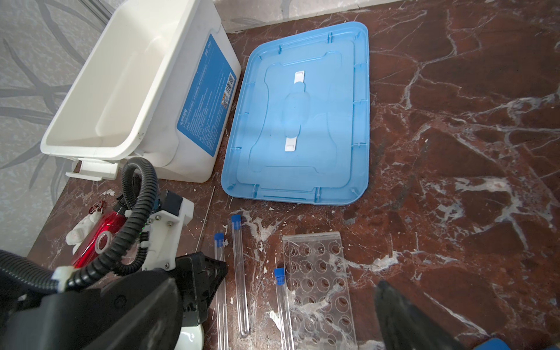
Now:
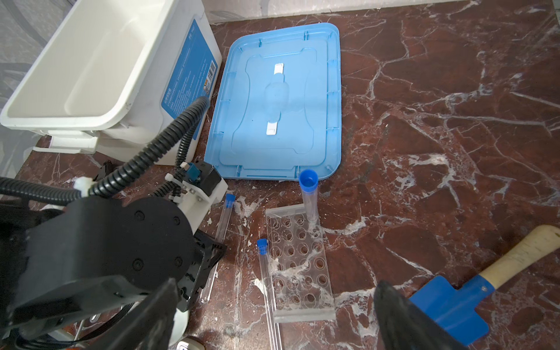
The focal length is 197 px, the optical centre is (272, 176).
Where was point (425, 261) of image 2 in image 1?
[477, 315]
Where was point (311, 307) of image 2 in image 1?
out of view
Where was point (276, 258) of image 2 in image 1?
[294, 290]
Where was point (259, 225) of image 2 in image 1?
[276, 251]
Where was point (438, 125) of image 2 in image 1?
[497, 141]
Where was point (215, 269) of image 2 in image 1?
[228, 294]
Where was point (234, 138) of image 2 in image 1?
[251, 154]
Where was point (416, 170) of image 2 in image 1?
[466, 198]
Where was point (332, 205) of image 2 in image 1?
[357, 235]
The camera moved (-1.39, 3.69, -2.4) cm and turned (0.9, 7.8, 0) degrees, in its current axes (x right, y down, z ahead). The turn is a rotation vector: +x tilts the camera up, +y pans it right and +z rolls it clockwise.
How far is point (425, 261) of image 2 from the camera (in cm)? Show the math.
In image 1: (477, 315)
Lens distortion: small, but non-square pixels can throw off triangulation
Depth by eye ≈ 25.6 cm
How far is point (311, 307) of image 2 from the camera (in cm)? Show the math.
In image 1: out of view, so can't triangulate
Depth by eye ≈ 26.5 cm
